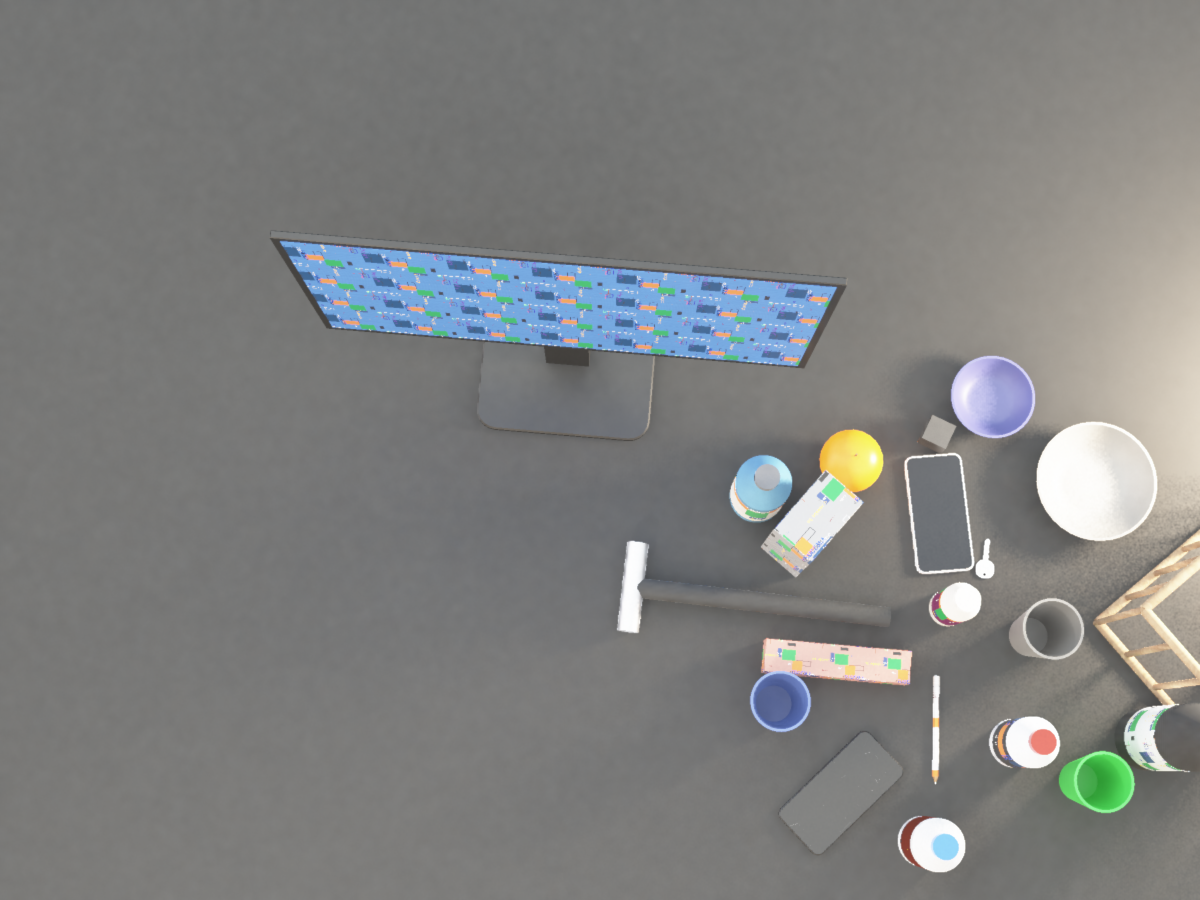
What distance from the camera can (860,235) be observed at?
7.155 feet

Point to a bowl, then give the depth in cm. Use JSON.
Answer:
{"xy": [1096, 481], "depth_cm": 211.7}

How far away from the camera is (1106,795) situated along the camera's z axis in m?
2.007

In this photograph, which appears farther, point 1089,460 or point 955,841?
point 1089,460

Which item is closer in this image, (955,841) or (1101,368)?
(955,841)

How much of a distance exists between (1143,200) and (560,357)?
791mm

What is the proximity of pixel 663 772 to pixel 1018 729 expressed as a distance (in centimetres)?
42.7

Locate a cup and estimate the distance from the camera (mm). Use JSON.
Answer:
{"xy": [1098, 781], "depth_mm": 2046}

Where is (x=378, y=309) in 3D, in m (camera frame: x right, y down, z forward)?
(-0.252, -0.160, 1.908)

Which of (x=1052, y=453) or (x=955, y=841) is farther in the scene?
(x=1052, y=453)

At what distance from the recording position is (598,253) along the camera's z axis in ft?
7.141

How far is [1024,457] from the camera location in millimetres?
2127

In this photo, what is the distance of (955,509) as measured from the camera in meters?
2.107

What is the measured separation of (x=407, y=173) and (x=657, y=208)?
0.330m

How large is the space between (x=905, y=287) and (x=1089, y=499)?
0.355 meters

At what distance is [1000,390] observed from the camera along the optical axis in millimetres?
2139

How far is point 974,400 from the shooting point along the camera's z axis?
7.009 ft

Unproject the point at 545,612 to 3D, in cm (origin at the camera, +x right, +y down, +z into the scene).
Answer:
(-6.8, 20.2, 209.1)

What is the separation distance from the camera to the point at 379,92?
2.217 m
